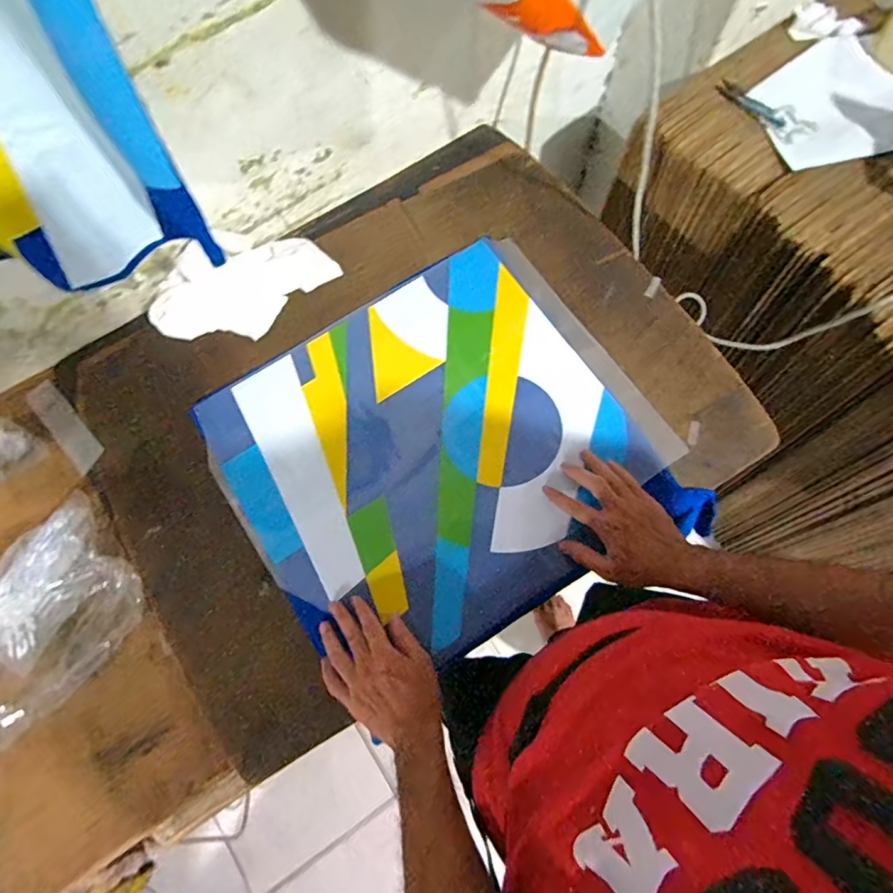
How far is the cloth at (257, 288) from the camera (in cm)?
71.2
